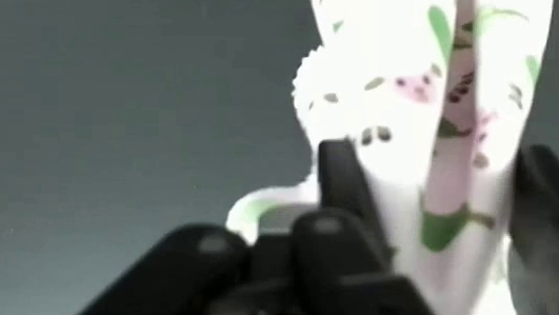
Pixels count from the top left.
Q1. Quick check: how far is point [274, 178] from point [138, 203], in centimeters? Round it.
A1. 9 centimeters

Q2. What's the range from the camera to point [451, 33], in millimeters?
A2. 201 millimeters

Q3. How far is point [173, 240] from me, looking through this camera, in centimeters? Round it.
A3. 12 centimeters

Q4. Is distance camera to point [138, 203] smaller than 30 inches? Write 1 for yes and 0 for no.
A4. 1

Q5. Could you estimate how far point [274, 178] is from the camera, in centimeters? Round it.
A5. 45 centimeters

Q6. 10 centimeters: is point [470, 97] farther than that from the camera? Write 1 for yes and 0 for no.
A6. 1

